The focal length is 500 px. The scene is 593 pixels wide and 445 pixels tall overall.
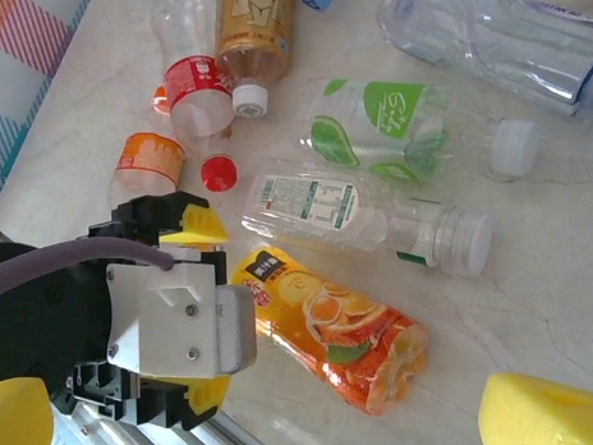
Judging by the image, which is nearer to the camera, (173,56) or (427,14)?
(427,14)

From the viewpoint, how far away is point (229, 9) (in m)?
0.43

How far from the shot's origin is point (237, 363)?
0.23m

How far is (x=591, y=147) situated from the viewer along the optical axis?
313mm

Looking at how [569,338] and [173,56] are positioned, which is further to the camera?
[173,56]

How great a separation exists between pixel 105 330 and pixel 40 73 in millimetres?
655

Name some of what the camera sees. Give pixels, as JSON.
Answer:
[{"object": "clear bottle", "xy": [352, 210]}]

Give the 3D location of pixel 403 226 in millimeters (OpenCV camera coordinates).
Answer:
(65, 3, 314)

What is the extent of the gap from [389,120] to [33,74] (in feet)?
2.13

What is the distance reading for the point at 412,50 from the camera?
36.7cm

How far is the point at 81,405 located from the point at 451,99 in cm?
43.4

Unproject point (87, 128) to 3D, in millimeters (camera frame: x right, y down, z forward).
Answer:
(-268, -121, 622)

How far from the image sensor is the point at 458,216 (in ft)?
0.98

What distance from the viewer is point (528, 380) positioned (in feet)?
0.29

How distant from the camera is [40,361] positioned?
16.6 cm

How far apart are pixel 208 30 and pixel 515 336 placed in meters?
0.39

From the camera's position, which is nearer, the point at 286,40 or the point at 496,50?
the point at 496,50

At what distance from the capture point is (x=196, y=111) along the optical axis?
445 mm
